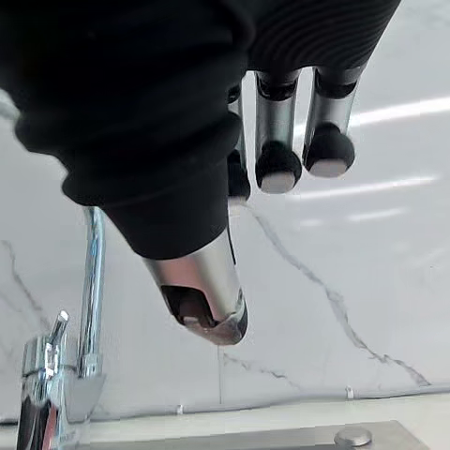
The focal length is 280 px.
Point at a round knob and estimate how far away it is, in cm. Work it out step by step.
Position in the image: (278, 169)
Edge pixels: (256, 167), (301, 167)
Apparent span = 301 - 256 = 45 px
Physical span ≈ 2.0 cm
Depth = focal length · physical span / apparent span = 280 · 2.0 / 45 = 12.4 cm
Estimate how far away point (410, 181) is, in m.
0.333
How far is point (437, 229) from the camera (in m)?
0.333
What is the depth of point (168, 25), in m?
0.039
